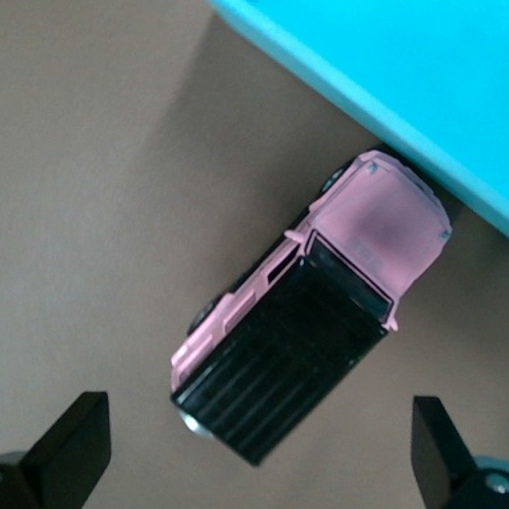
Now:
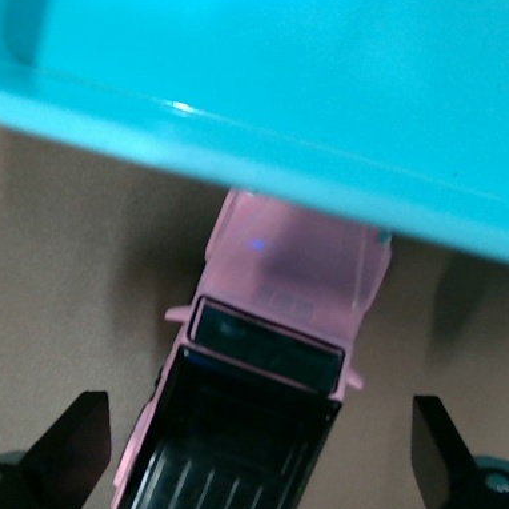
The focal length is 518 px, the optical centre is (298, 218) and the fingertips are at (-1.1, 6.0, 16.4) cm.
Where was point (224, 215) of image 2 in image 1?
[344, 179]
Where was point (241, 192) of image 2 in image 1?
[363, 167]
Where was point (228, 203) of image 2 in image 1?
[350, 172]
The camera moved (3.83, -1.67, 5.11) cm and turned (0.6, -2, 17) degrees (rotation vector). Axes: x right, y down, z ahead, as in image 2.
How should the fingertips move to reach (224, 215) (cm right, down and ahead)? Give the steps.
In image 1: (344, 179)
Lens distortion: small
Without the rotation = (344, 179) rotated by (-0.6, 2, -17) degrees = (349, 170)
Parallax in x = 349 - 224 = 125 px
Pixels from centre = 349 - 298 = 51 px
Depth = (focal length * move right - pixels from centre * move ahead) / parallax = (518 * 3.83 - 51 * 5.11) / 125 = (1983.94 - 260.61) / 125 = 1723.33 / 125 = 13.8 cm
Right of the camera = (x - centre x) * depth / focal length = (224 - 298) * 13.8 / 518 = -2.0 cm
Down from the camera = (y - centre y) * depth / focal length = (215 - 218) * 13.8 / 518 = -0.1 cm
From the fingertips = (right, down, depth) - fingertips = (-2.0, -0.1, 13.8) - (-1.1, 6.0, 16.4) = (-0.9, -6.1, -2.6) cm
Between the fingers? no
